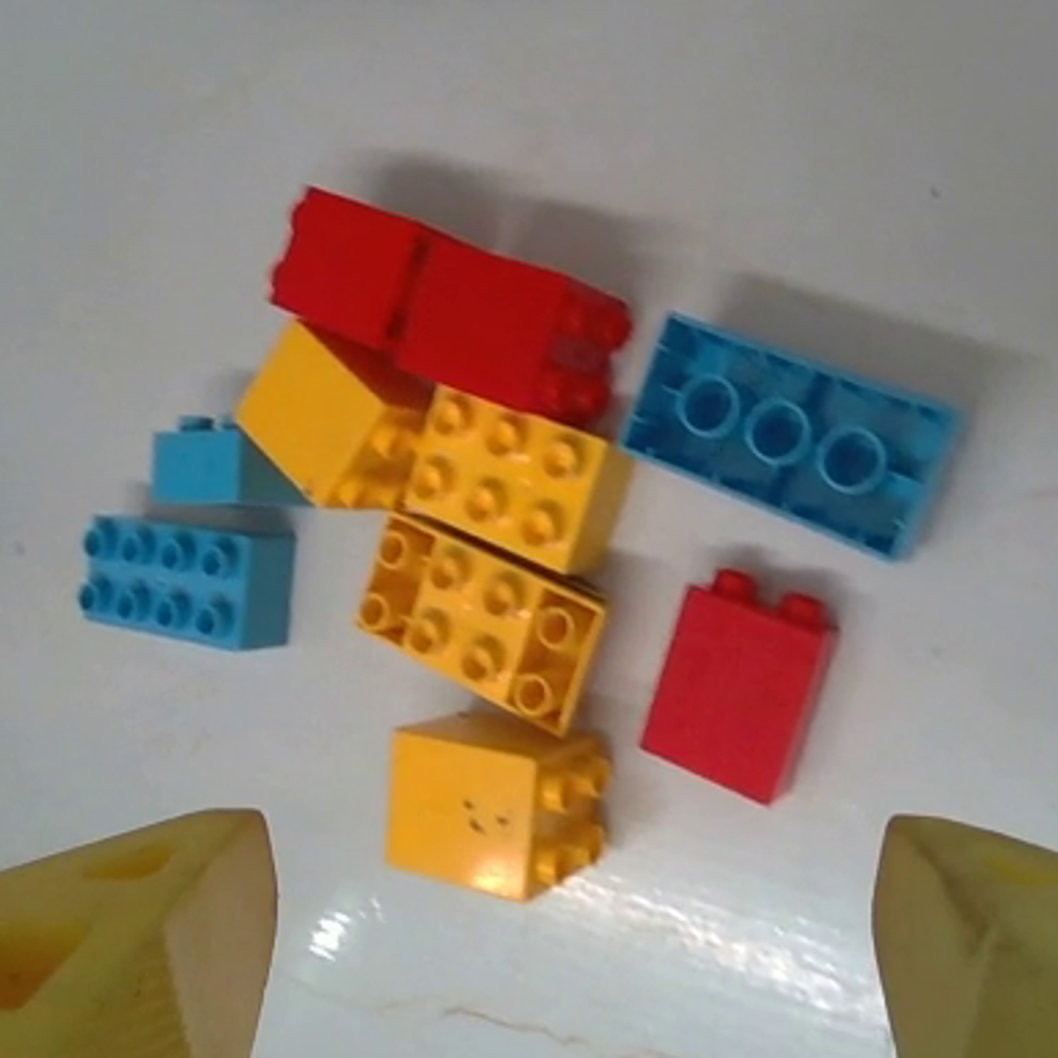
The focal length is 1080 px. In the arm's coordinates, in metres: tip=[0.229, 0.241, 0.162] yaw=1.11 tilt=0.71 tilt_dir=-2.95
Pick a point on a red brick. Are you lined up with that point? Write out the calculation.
Red brick: pixel (737, 688)
Where the gripper would land if lowered straight down: (904, 694)
Offset right in the image: about -0.032 m
Offset up in the image: about 0.001 m
Image right, in the arm's axes = (cos(yaw), sin(yaw)) = (cos(1.11), sin(1.11)) = (0.445, 0.896)
Image up, in the arm's axes = (-sin(yaw), cos(yaw)) = (-0.896, 0.445)
Move = offset right * image right + offset up * image up = -0.032 * (0.445, 0.896) + 0.001 * (-0.896, 0.445) = (-0.015, -0.028) m
New position = tip + move = (0.229, 0.241) + (-0.015, -0.028) = (0.214, 0.213) m
Length of the move = sqrt((-0.015)^2 + (-0.028)^2) = 0.032 m
Lined up (within 0.02 m)? 0.032 >= 0.02, so no
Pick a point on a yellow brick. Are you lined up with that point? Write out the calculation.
Yellow brick: pixel (493, 803)
Where the gripper would land if lowered straight down: (904, 694)
Offset right in the image: about -0.082 m
Offset up in the image: about -0.025 m
Image right, in the arm's axes = (cos(yaw), sin(yaw)) = (cos(1.11), sin(1.11)) = (0.445, 0.896)
Image up, in the arm's axes = (-sin(yaw), cos(yaw)) = (-0.896, 0.445)
Move = offset right * image right + offset up * image up = -0.082 * (0.445, 0.896) + (-0.025) * (-0.896, 0.445) = (-0.014, -0.085) m
New position = tip + move = (0.229, 0.241) + (-0.014, -0.085) = (0.215, 0.156) m
Length of the move = sqrt((-0.014)^2 + (-0.085)^2) = 0.086 m
Lined up (within 0.02 m)? 0.086 >= 0.02, so no
